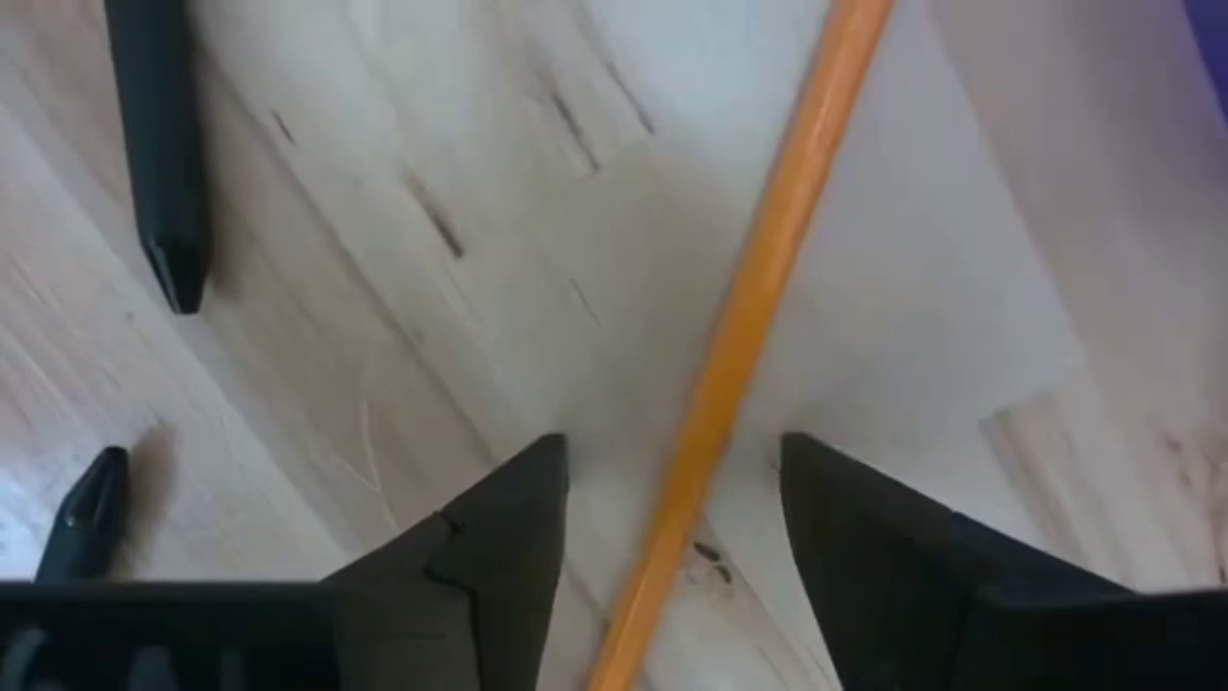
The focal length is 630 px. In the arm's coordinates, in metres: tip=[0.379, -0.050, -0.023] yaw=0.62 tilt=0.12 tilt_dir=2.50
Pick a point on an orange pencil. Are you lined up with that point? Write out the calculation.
Orange pencil: at (624, 636)
Going straight down, the gripper lands at: (677, 456)
Offset right in the image ≈ -0.009 m
Offset up in the image ≈ -0.028 m
Image right, in the arm's axes = (cos(yaw), sin(yaw)) = (cos(0.62), sin(0.62)) = (0.814, 0.581)
Image up, in the arm's axes = (-sin(yaw), cos(yaw)) = (-0.581, 0.814)
Move = offset right × image right + offset up × image up = -0.009 × (0.814, 0.581) + (-0.028) × (-0.581, 0.814) = (0.009, -0.028) m
New position = tip + move = (0.379, -0.050) + (0.009, -0.028) = (0.388, -0.078) m
Length of the move = √(0.009² + (-0.028)²) = 0.029 m
Lined up (within 0.02 m)? 0.029 ≥ 0.02, so no
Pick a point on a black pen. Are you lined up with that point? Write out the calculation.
Black pen: at (164, 50)
Going straight down, the gripper lands at: (677, 456)
Offset right in the image ≈ -0.072 m
Offset up in the image ≈ 0.063 m
Image right, in the arm's axes = (cos(yaw), sin(yaw)) = (cos(0.62), sin(0.62)) = (0.814, 0.581)
Image up, in the arm's axes = (-sin(yaw), cos(yaw)) = (-0.581, 0.814)
Move = offset right × image right + offset up × image up = -0.072 × (0.814, 0.581) + 0.063 × (-0.581, 0.814) = (-0.095, 0.009) m
New position = tip + move = (0.379, -0.050) + (-0.095, 0.009) = (0.284, -0.041) m
Length of the move = √((-0.095)² + 0.009²) = 0.095 m
Lined up (within 0.02 m)? 0.095 ≥ 0.02, so no
